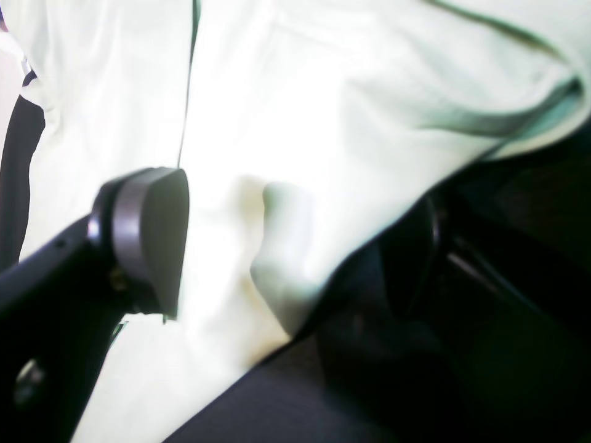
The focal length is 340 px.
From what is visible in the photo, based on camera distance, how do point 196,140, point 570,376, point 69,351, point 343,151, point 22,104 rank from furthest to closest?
point 22,104
point 196,140
point 343,151
point 570,376
point 69,351

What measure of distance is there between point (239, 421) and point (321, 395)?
2.26 inches

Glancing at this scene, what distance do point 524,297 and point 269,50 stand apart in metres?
0.126

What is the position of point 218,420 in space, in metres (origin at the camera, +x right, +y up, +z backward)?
(-0.041, -0.106, -0.176)

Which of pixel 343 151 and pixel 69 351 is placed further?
pixel 343 151

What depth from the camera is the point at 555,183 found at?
0.088 metres

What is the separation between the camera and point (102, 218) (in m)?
0.067

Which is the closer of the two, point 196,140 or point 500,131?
point 500,131

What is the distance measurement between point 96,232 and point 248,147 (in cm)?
9.6

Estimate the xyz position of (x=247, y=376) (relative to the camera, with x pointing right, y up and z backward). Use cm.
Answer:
(-2.3, -7.5, -16.0)

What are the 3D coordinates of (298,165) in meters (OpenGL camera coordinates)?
(0.001, 0.022, -0.135)

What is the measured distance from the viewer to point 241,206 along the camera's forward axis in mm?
157

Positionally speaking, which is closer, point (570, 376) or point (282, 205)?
point (570, 376)

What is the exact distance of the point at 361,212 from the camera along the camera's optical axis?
9.8 centimetres

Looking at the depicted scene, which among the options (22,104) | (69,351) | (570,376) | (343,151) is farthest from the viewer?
(22,104)

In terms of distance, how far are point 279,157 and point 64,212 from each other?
0.916 ft

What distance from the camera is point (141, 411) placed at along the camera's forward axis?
0.752 feet

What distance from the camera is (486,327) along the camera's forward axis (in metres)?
0.096

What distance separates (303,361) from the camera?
0.140m

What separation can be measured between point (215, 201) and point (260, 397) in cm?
9.6

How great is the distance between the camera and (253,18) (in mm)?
146

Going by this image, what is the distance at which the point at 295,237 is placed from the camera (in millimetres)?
136

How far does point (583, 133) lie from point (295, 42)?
0.323 feet
